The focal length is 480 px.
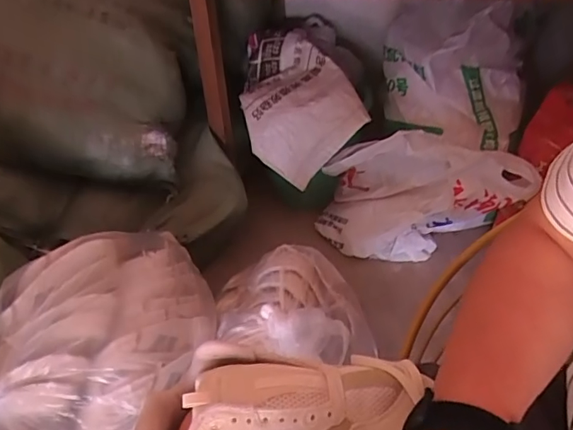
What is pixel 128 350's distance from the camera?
0.68 metres

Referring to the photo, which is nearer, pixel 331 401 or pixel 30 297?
pixel 331 401

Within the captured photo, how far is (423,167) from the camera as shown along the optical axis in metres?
1.10

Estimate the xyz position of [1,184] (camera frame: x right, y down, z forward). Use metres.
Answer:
(-0.605, -0.065, 1.015)

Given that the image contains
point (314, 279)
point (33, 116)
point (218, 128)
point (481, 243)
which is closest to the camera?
point (481, 243)

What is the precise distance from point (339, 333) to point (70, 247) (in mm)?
444

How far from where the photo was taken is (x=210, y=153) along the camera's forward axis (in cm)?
121.9

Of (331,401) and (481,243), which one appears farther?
(481,243)

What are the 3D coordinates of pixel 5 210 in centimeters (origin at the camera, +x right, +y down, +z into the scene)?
(-60.7, -0.9, 103.4)

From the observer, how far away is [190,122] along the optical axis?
119.7 cm

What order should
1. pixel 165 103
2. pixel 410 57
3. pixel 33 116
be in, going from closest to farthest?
1. pixel 33 116
2. pixel 410 57
3. pixel 165 103

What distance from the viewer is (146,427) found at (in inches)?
15.05

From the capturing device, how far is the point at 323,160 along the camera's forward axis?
1176 millimetres

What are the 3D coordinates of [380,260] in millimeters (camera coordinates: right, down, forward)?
(237, 115, 1220)

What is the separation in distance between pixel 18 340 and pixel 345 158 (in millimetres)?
768

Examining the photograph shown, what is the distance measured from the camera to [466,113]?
108.8 centimetres

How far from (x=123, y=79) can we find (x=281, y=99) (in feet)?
1.24

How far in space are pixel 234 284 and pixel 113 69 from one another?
1.646ft

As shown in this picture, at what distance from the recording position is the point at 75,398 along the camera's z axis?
0.61 meters

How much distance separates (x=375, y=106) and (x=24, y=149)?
84.1 cm

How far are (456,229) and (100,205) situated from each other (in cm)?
87.8

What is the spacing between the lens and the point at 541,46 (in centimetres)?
114.3

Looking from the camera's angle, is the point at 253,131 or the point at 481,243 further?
the point at 253,131
